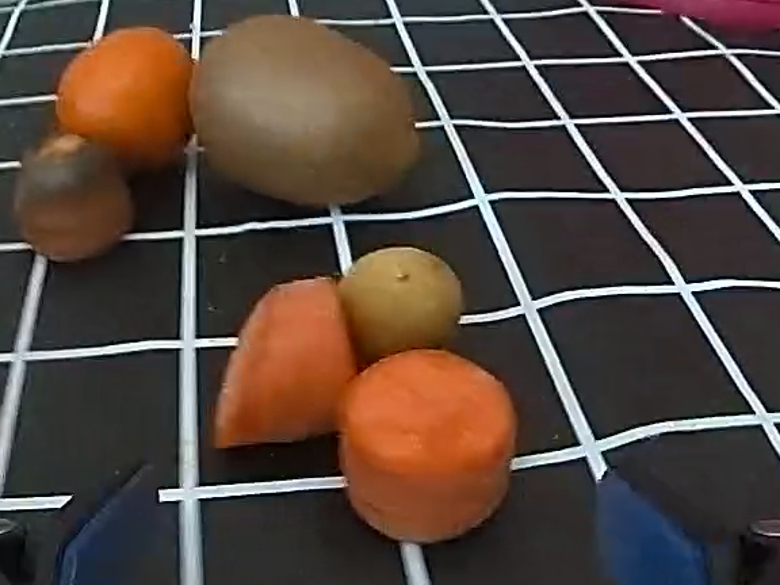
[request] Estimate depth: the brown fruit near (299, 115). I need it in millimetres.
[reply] approx. 250 mm
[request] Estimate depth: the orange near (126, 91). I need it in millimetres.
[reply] approx. 266 mm
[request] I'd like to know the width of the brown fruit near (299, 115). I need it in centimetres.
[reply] approx. 6.0 cm
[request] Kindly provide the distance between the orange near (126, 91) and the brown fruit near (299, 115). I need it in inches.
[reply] approx. 2.0 in
